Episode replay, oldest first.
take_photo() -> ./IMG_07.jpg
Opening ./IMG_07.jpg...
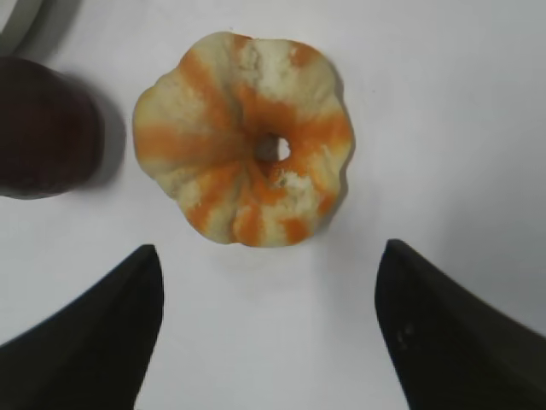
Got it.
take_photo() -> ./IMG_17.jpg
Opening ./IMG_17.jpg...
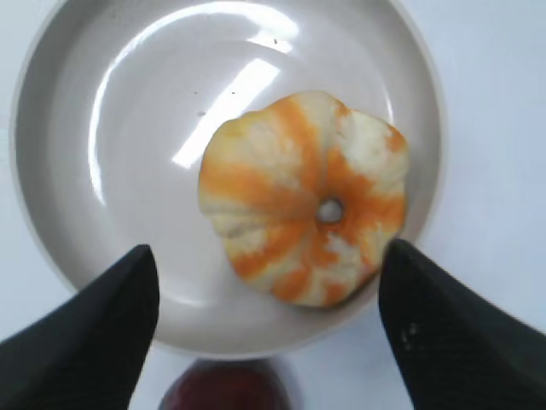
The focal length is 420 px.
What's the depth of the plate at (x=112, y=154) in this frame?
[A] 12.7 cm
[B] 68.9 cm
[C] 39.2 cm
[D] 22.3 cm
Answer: D
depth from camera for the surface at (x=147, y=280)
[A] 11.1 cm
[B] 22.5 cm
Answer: A
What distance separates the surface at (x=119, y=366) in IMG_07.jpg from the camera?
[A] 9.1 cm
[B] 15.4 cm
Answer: A
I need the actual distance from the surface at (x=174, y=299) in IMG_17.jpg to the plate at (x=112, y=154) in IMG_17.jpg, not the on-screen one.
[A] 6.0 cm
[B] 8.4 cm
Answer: B
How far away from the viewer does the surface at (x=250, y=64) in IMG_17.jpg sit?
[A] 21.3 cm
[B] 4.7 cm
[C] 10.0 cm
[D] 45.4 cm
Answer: A
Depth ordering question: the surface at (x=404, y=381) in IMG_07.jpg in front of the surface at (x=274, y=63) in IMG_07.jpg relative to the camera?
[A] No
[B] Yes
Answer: B
